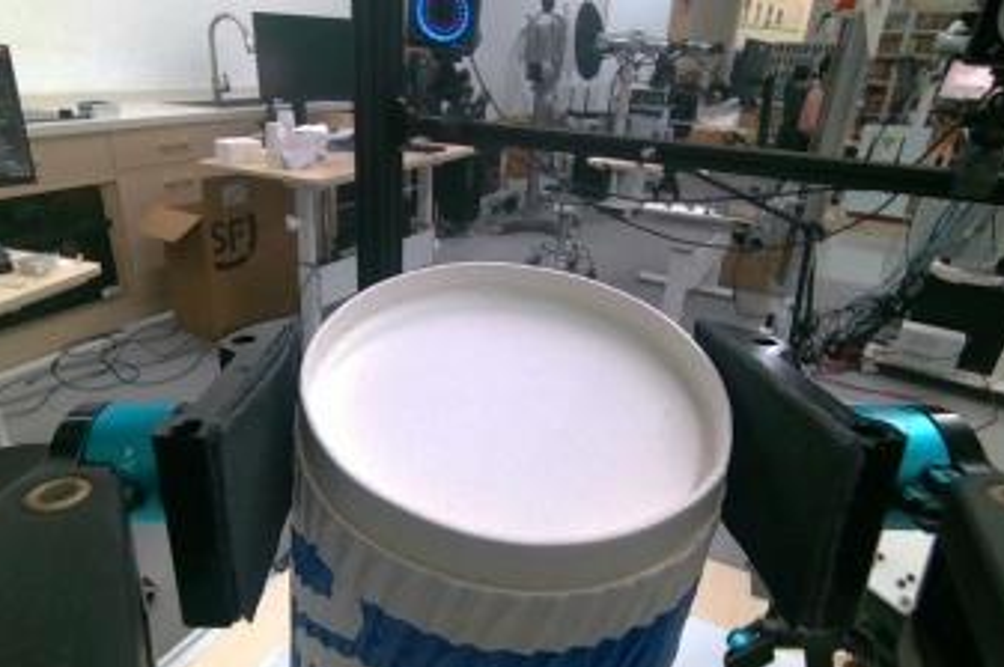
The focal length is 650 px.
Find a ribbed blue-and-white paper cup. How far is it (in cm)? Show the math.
Position in the image: (513, 424)
Opposite edges: (300, 484), (720, 498)
Span in pixels = sqrt((720 - 300)^2 + (498 - 484)^2) = 420 px
Real span: about 5.2 cm
Distance from the camera = focal length * real span / span in pixels = 650 * 5.2 / 420 = 8.0 cm
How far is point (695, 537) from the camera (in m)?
0.08
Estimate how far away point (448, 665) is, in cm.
7.5
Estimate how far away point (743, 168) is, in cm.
102.9
